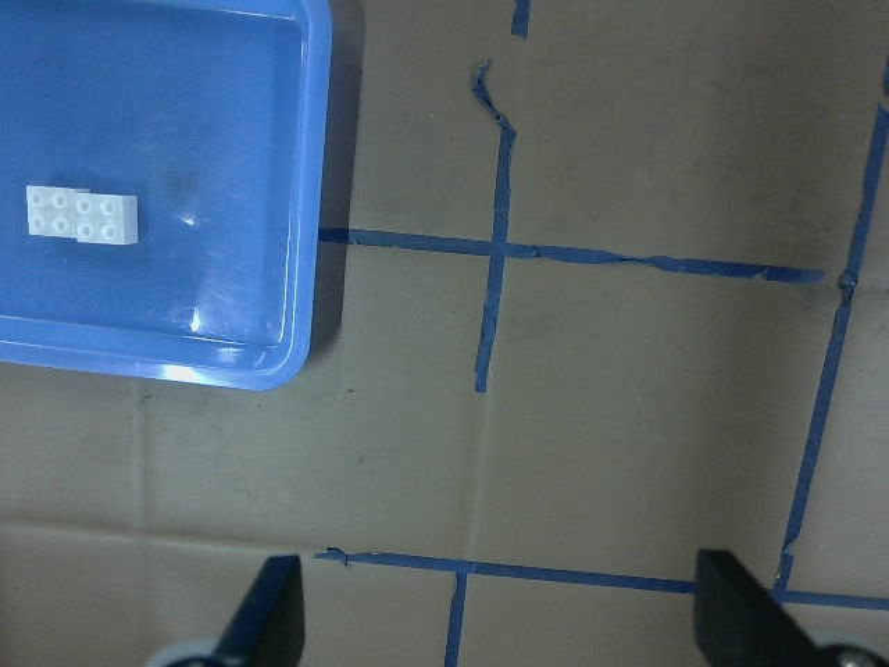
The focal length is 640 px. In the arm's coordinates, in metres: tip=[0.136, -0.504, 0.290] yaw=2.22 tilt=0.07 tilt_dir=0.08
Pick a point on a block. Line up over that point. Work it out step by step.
Block: at (106, 218)
Going straight down, the gripper lands at: (481, 354)
Error right in the picture ≈ -0.242 m
Error up in the picture ≈ 0.097 m
Picture right, in the arm's axes = (cos(yaw), sin(yaw)) = (cos(2.22), sin(2.22)) = (-0.605, 0.797)
Picture up, in the arm's axes = (-sin(yaw), cos(yaw)) = (-0.797, -0.605)
Move = error right · picture right + error up · picture up = -0.242 · (-0.605, 0.797) + 0.097 · (-0.797, -0.605) = (0.069, -0.252) m
New position = tip + move = (0.136, -0.504) + (0.069, -0.252) = (0.205, -0.756) m
Distance to move = √(0.069² + (-0.252)²) = 0.261 m
Lined up before moving (within 0.02 m)? 0.261 ≥ 0.02, so no
